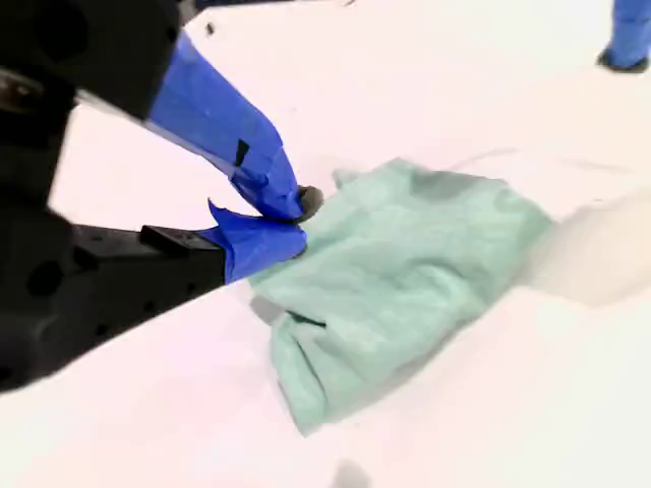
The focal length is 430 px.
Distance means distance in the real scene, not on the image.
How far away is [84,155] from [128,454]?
0.54 metres

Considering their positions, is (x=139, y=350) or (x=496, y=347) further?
(x=139, y=350)

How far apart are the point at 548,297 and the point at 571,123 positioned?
0.13 meters

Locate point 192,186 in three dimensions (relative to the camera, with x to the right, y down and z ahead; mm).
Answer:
(-158, -55, 447)

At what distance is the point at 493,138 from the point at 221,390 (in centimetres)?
25.0

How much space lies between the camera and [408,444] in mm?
201

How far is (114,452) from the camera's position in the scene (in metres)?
0.28

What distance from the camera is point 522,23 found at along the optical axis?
1.197 ft

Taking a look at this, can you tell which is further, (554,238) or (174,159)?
(174,159)

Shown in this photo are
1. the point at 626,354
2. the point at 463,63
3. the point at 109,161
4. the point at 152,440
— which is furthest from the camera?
the point at 109,161

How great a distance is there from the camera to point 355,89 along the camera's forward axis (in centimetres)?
42.4

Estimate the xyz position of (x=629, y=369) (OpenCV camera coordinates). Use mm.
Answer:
(114, 60, 182)

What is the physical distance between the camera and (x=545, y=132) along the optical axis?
0.28m

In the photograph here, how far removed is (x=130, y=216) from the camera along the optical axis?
0.47 meters

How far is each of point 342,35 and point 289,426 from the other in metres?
0.46

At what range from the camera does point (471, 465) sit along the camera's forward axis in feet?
0.61

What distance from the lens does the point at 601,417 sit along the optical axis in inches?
6.93

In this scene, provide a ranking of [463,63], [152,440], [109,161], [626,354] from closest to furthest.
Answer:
[626,354], [152,440], [463,63], [109,161]

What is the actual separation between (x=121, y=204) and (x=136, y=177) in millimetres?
48

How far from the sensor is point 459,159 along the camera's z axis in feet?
0.98

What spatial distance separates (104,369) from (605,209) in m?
0.35

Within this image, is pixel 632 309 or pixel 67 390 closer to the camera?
pixel 632 309

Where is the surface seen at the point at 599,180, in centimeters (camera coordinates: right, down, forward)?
(13.6, -3.3, 24.2)
